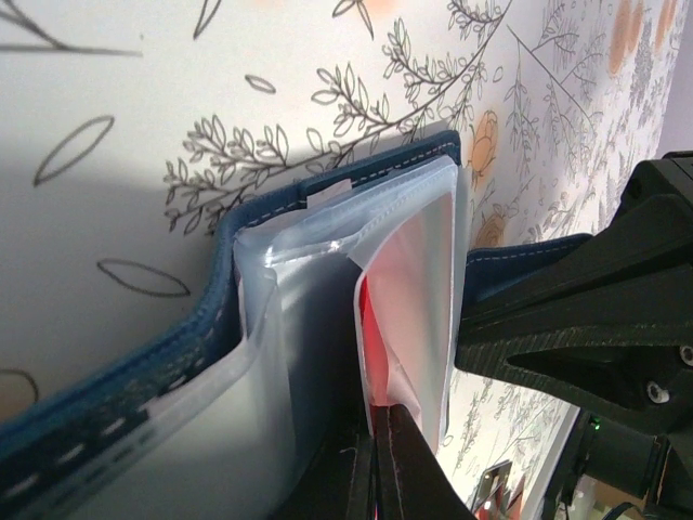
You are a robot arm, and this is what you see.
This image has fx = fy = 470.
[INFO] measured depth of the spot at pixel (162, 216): 6.3 centimetres
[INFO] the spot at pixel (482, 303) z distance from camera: 13.9 centimetres
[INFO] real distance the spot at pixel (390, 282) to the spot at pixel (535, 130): 10.3 centimetres
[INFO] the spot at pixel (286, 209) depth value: 8.0 centimetres
